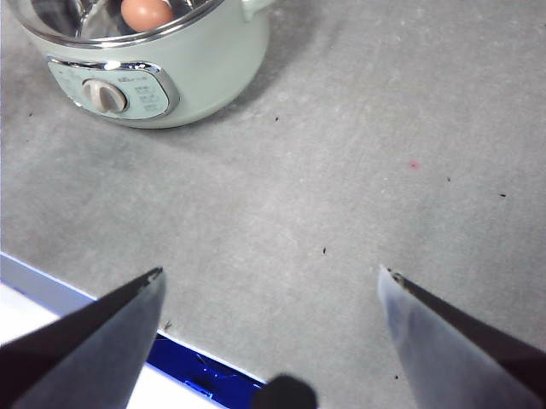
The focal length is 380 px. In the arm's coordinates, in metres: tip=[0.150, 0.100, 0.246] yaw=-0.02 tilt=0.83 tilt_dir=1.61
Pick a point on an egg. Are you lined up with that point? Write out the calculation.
Egg: at (146, 13)
Where the gripper would land if lowered vertically: (294, 357)
Gap right in the picture: about -0.157 m
Gap up in the picture: about 0.338 m
Picture right, in the arm's axes = (cos(yaw), sin(yaw)) = (cos(-0.02), sin(-0.02)) = (1.000, -0.020)
Picture up, in the arm's axes = (-sin(yaw), cos(yaw)) = (0.020, 1.000)
Move = gap right * picture right + gap up * picture up = -0.157 * (1.000, -0.020) + 0.338 * (0.020, 1.000) = (-0.150, 0.341) m
Goal = tip + move = (0.150, 0.100) + (-0.150, 0.341) = (0.000, 0.441) m
Distance to move = sqrt((-0.150)^2 + 0.341^2) = 0.373 m
Lined up (within 0.02 m)? 0.373 >= 0.02, so no
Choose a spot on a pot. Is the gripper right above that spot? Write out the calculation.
Pot: at (204, 60)
Where the gripper would land if lowered vertically: (294, 357)
Gap right in the picture: about -0.082 m
Gap up in the picture: about 0.249 m
Picture right, in the arm's axes = (cos(yaw), sin(yaw)) = (cos(-0.02), sin(-0.02)) = (1.000, -0.020)
Picture up, in the arm's axes = (-sin(yaw), cos(yaw)) = (0.020, 1.000)
Move = gap right * picture right + gap up * picture up = -0.082 * (1.000, -0.020) + 0.249 * (0.020, 1.000) = (-0.077, 0.251) m
Goal = tip + move = (0.150, 0.100) + (-0.077, 0.251) = (0.073, 0.351) m
Distance to move = sqrt((-0.077)^2 + 0.251^2) = 0.263 m
Lined up (within 0.02 m)? 0.263 >= 0.02, so no
